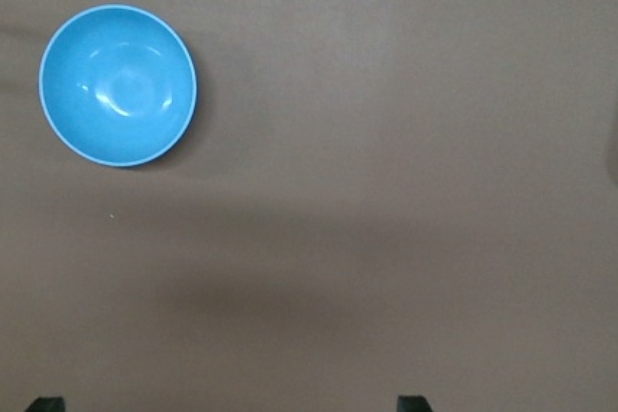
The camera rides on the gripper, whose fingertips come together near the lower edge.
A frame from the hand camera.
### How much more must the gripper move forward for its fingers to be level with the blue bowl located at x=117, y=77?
35.8 centimetres.

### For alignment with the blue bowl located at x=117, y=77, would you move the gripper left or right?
Left.

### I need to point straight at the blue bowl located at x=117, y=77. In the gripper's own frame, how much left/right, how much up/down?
12.8 centimetres to the left, then 13.9 centimetres up.

